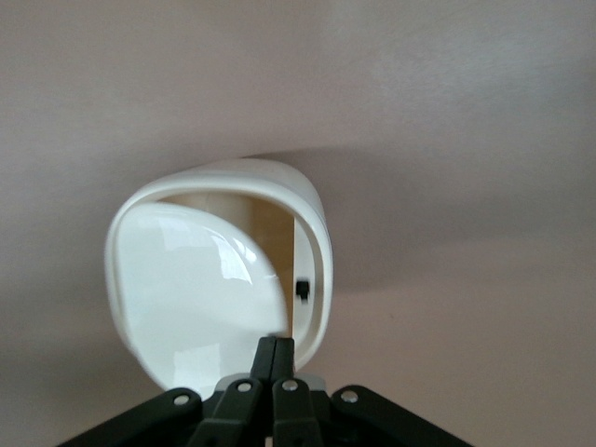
depth of the spot at (570, 189) ... 316 mm
the spot at (295, 111) depth value ... 311 mm
sensor-to-spot at (188, 312) distance ... 199 mm
depth reading for the spot at (213, 183) ... 192 mm
